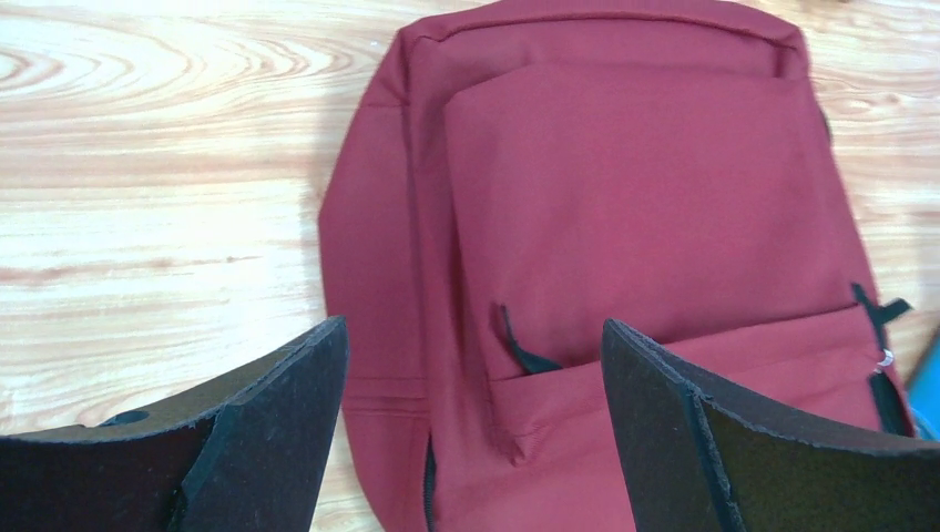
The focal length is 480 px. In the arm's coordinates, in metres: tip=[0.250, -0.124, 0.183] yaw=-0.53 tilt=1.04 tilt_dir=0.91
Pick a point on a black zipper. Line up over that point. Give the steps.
Black zipper: pixel (429, 457)
Where the gripper would land: (430, 328)
Gap right in the picture ≈ 0.002 m
Gap up in the picture ≈ -0.064 m
Picture right, in the arm's axes = (cos(yaw), sin(yaw)) = (cos(-0.53), sin(-0.53)) = (0.863, -0.506)
Picture up, in the arm's axes = (-sin(yaw), cos(yaw)) = (0.506, 0.863)
Move = gap right × picture right + gap up × picture up = 0.002 × (0.863, -0.506) + (-0.064) × (0.506, 0.863) = (-0.031, -0.056) m
Goal = tip + move = (0.250, -0.124) + (-0.031, -0.056) = (0.219, -0.180) m
Length of the move = √((-0.031)² + (-0.056)²) = 0.064 m
Lined up already (within 0.02 m)? 0.064 ≥ 0.02, so no
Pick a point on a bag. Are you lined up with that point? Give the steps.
Bag: pixel (585, 177)
Where the gripper would land: (430, 328)
Gap right in the picture ≈ 0.072 m
Gap up in the picture ≈ 0.077 m
Picture right, in the arm's axes = (cos(yaw), sin(yaw)) = (cos(-0.53), sin(-0.53)) = (0.863, -0.506)
Picture up, in the arm's axes = (-sin(yaw), cos(yaw)) = (0.506, 0.863)
Move = gap right × picture right + gap up × picture up = 0.072 × (0.863, -0.506) + 0.077 × (0.506, 0.863) = (0.101, 0.030) m
Goal = tip + move = (0.250, -0.124) + (0.101, 0.030) = (0.351, -0.094) m
Length of the move = √(0.101² + 0.030²) = 0.105 m
Lined up (within 0.02 m)? 0.105 ≥ 0.02, so no
